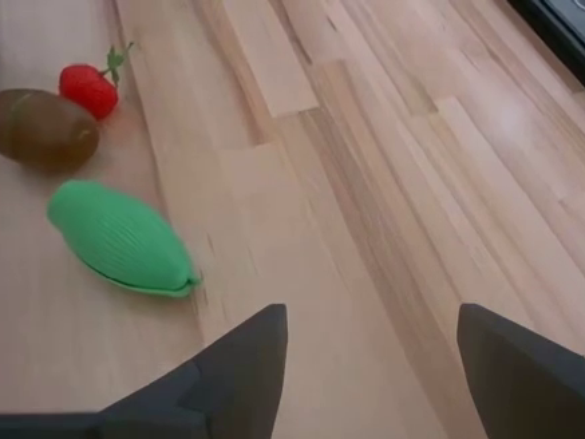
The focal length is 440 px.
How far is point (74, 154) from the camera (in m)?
0.283
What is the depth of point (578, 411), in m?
0.062
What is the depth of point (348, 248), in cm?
29.3
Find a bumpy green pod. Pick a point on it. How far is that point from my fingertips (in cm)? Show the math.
Where the fingertips would meet: pixel (378, 318), depth ≈ 10.9 cm
Bumpy green pod: pixel (122, 240), depth ≈ 23.7 cm
Ahead = object depth - fingertip depth = 23.7 - 10.9 = 12.8 cm
Right of the fingertips ≈ -12.8 cm
Down from the fingertips ≈ -2.1 cm
Straight-line distance = √(ahead² + right² + down²) = √(12.8² + (-12.8)² + (-2.1)²) = 18.2 cm
